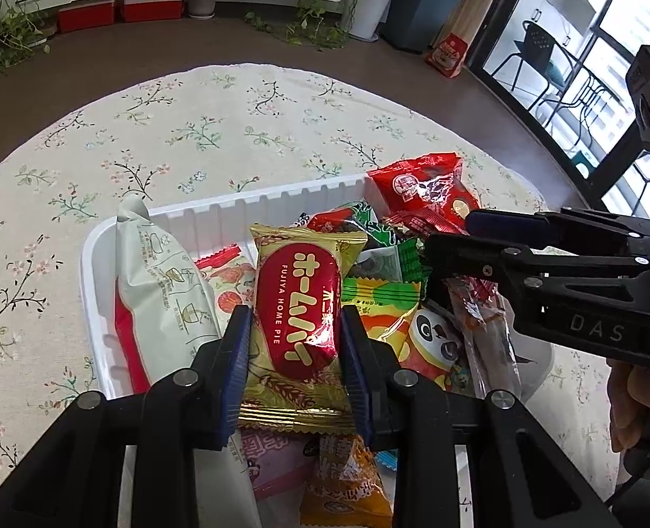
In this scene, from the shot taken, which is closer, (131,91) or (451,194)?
(451,194)

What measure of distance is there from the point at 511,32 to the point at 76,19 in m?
2.957

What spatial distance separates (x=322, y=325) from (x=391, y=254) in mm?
63

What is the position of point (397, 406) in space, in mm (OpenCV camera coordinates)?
(18, 36, 75)

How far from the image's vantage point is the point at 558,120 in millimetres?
1957

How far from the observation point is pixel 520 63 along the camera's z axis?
191.9 centimetres

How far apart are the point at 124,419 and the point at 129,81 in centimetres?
127.9

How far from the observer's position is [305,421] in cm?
9.8

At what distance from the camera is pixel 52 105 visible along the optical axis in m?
0.744

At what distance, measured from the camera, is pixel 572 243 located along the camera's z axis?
0.141m

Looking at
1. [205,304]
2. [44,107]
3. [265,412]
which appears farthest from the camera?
[44,107]

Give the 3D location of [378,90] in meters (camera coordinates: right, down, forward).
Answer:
(0.265, -0.791, 1.351)

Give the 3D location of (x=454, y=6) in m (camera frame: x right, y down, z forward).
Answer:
(0.901, -1.631, 1.512)

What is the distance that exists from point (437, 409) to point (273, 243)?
7.9 centimetres

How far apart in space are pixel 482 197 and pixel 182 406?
0.329m

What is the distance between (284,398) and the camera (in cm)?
9.9

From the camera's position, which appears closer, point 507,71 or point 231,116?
point 231,116

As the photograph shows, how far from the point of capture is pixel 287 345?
3.99 inches

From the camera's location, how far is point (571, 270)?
109 millimetres

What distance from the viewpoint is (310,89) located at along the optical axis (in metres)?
0.306

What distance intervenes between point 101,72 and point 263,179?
125.3 cm

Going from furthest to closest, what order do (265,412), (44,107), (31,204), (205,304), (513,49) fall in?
(513,49), (44,107), (31,204), (205,304), (265,412)

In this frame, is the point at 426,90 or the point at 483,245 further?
the point at 426,90
